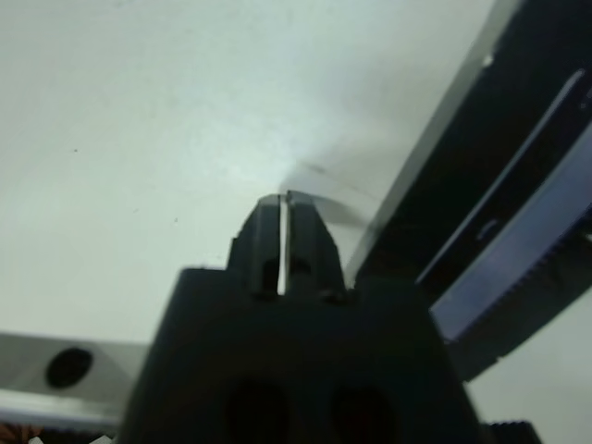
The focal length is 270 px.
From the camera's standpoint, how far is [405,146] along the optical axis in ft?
0.315

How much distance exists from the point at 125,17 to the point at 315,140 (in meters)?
0.093

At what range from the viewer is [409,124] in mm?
93

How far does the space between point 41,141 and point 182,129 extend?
0.105 m

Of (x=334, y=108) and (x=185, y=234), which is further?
(x=185, y=234)

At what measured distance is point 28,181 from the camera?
183 millimetres

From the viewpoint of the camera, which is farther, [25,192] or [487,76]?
[25,192]

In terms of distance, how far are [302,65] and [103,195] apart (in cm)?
13.8

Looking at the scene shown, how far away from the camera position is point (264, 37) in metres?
0.096

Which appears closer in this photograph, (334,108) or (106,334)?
(334,108)

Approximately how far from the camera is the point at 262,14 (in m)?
0.093

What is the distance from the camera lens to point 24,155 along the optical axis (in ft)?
0.562

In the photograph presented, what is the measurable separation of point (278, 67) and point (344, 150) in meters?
0.039

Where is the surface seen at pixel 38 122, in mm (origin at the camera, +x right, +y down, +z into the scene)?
(-140, -58, 153)

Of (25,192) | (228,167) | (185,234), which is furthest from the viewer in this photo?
(25,192)

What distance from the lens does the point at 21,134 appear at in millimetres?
163

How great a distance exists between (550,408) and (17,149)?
0.334m

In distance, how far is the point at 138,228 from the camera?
0.545 ft

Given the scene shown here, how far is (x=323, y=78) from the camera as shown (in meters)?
0.095

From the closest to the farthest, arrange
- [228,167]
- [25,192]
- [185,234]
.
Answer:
1. [228,167]
2. [185,234]
3. [25,192]

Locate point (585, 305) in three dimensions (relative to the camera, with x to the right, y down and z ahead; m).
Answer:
(0.113, 0.031, 0.097)

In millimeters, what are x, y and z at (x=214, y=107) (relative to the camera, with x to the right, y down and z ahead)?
(-29, -49, 115)

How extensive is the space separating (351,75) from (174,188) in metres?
0.099
